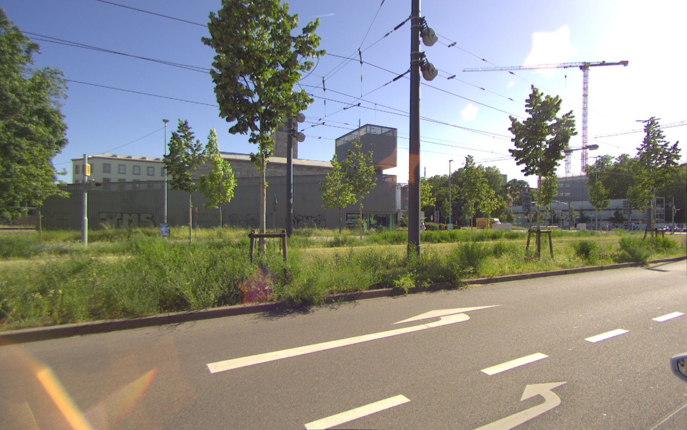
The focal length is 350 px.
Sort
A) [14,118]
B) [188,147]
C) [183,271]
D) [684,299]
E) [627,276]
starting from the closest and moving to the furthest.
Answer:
[183,271] < [684,299] < [627,276] < [188,147] < [14,118]

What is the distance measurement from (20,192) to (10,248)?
68.3ft

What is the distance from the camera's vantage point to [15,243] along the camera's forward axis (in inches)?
466

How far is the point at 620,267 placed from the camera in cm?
1100

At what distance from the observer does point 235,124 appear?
6.59 m

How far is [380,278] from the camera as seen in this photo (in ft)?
23.3

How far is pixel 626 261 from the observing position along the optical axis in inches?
471

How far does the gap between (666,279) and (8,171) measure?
1421 inches

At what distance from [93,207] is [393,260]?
32.9 meters

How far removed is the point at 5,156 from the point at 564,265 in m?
32.6

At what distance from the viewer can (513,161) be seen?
12222mm

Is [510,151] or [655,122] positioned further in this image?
[655,122]

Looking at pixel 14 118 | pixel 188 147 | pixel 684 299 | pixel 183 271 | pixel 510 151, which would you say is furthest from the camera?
pixel 14 118

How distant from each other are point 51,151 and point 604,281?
31.8 metres

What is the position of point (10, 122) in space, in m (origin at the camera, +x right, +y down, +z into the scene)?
(-28.53, -7.79, 29.97)

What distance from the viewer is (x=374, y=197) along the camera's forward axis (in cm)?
4550

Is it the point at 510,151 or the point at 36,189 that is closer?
the point at 510,151

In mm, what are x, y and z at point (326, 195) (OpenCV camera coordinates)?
(-2036, -2158, 35749)

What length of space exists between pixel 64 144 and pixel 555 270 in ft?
120

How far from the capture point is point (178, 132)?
53.5ft

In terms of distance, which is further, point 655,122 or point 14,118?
point 14,118

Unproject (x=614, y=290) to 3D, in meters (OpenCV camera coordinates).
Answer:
(5.63, 1.46, 7.39)

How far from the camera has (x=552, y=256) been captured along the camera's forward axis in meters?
11.5
